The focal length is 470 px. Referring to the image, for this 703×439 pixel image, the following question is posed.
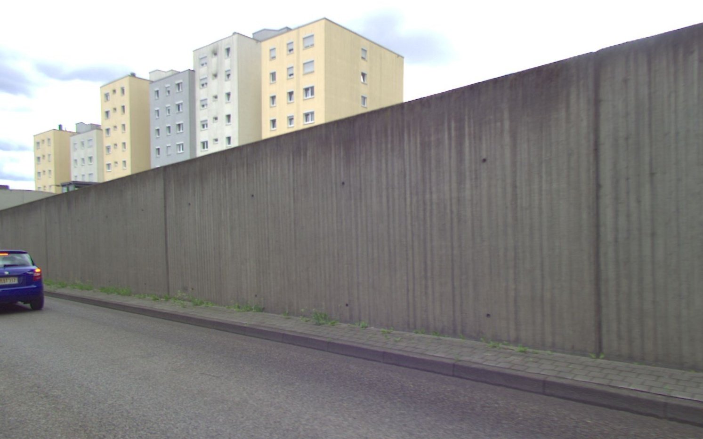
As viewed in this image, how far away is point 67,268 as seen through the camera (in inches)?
683

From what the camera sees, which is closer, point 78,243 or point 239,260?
point 239,260

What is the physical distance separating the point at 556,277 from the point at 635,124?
5.84 feet

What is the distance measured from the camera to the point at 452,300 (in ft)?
20.5

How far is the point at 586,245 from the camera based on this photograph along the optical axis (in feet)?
16.8

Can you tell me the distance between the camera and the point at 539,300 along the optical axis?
5404mm

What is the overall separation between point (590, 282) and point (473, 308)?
1497mm

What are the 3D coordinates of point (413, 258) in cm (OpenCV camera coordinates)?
(90, 55, 670)

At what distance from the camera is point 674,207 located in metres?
4.52

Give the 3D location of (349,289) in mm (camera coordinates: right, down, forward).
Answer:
(-35, 1107, 7602)

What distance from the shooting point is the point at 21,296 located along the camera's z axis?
422 inches

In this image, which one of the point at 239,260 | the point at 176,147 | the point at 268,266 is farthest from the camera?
the point at 176,147

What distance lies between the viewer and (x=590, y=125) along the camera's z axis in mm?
5074

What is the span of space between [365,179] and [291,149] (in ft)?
6.30

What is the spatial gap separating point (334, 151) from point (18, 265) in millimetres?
8167

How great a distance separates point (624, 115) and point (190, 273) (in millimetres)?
9406

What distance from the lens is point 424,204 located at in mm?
6585

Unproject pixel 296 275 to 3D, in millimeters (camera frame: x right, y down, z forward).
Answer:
(-977, 987, 8486)

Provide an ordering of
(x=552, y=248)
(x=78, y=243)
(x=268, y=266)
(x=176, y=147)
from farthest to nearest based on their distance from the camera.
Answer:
1. (x=176, y=147)
2. (x=78, y=243)
3. (x=268, y=266)
4. (x=552, y=248)

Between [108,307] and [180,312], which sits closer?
[180,312]

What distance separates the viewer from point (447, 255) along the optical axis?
6.31 metres

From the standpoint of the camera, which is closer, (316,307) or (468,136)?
(468,136)

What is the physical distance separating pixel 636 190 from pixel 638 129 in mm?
604
